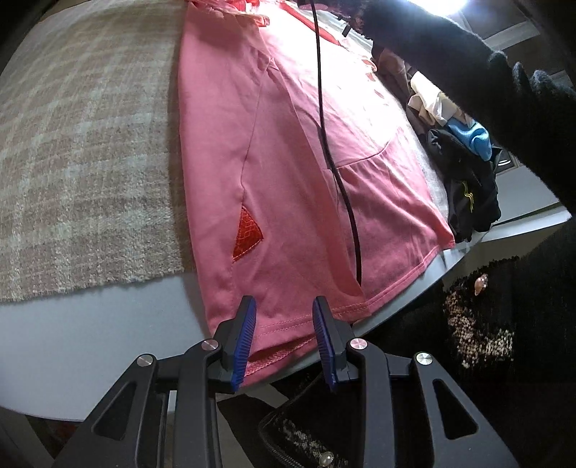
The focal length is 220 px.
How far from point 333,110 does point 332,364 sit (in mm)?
242

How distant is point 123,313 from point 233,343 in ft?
0.21

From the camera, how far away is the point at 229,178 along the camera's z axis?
0.13m

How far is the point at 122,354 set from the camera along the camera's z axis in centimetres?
8.3

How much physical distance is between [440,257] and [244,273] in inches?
12.68

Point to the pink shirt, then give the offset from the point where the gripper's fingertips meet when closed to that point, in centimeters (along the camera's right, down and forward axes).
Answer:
(288, 173), offset (0.3, -8.6, 2.7)

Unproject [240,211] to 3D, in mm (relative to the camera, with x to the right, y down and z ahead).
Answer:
(-27, -19, 130)

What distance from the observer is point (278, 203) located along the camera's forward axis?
147 millimetres

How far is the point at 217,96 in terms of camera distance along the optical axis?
0.14m

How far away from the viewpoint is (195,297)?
111 mm

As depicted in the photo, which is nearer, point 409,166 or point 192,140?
point 192,140

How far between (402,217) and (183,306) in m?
0.23

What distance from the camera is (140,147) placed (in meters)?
0.11

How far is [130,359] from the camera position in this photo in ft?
0.28

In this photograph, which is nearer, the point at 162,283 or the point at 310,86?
the point at 162,283

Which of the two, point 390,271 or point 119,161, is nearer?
point 119,161

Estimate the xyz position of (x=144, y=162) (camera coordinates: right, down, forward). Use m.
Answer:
(-0.086, -0.049, 0.109)

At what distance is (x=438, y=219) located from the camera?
0.820 feet

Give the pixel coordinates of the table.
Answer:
(90, 342)
